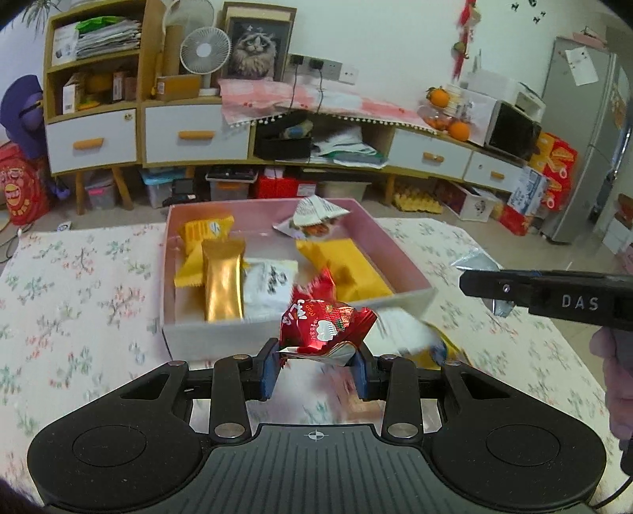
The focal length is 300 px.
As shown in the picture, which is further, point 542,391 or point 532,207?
point 532,207

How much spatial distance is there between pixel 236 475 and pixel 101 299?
286mm

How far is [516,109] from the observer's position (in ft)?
3.348

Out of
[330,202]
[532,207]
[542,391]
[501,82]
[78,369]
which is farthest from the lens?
[532,207]

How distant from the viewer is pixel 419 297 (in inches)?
10.62

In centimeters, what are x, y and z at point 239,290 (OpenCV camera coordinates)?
(-6.8, 1.5, 25.0)

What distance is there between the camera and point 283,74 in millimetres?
979

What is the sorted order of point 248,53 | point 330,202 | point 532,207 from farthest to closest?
point 532,207 > point 248,53 > point 330,202

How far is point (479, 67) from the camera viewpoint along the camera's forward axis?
3.714 ft

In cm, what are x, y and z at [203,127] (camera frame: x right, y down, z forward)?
(-36.8, -46.8, 82.0)

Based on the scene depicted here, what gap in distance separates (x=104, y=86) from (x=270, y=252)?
39.75 inches

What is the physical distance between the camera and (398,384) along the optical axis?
8.3 centimetres

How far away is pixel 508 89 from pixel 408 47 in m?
0.504

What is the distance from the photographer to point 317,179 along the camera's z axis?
42.52 inches

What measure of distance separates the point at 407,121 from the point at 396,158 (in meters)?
0.166

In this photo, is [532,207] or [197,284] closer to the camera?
[197,284]

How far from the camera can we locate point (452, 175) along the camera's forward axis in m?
1.252

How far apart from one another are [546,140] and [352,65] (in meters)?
1.202

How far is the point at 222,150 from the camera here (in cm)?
89.4

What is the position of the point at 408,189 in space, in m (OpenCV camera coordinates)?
(0.454, -0.419, 1.391)

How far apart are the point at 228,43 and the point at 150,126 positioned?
38.0cm

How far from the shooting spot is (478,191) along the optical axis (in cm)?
132.7

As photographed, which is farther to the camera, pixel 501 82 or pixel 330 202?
pixel 501 82
